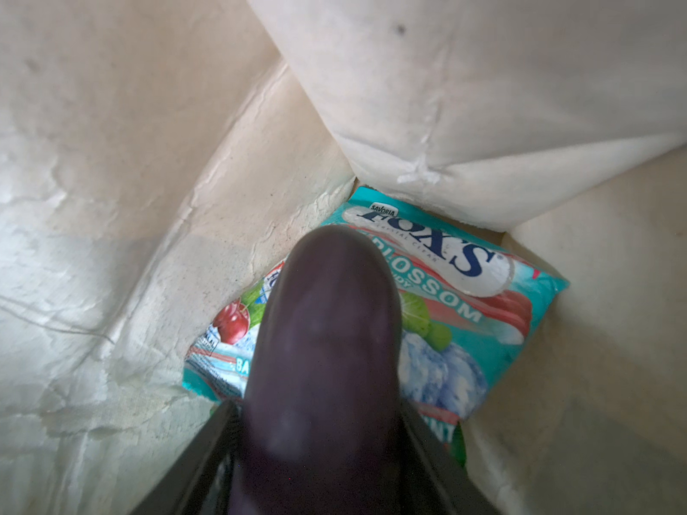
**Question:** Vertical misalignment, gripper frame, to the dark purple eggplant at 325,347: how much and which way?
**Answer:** The dark purple eggplant at 325,347 is 3.5 cm up.

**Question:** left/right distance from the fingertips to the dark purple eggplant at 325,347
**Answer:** 0.4 cm right, roughly.

